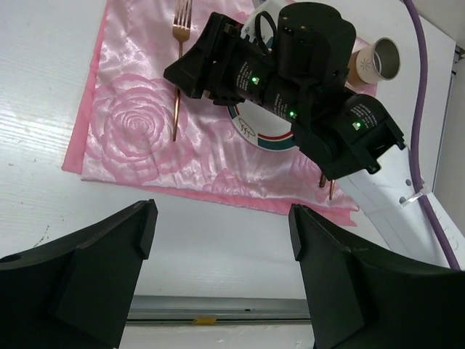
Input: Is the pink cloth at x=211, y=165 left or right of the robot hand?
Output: left
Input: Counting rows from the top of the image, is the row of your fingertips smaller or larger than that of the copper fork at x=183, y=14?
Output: Larger.
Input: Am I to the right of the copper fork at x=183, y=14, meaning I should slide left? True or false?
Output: True.
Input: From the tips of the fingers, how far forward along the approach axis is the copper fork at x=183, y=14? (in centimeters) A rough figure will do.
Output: 39
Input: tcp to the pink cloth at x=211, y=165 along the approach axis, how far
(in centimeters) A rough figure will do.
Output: 23
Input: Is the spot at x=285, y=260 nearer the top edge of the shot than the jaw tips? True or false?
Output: False.
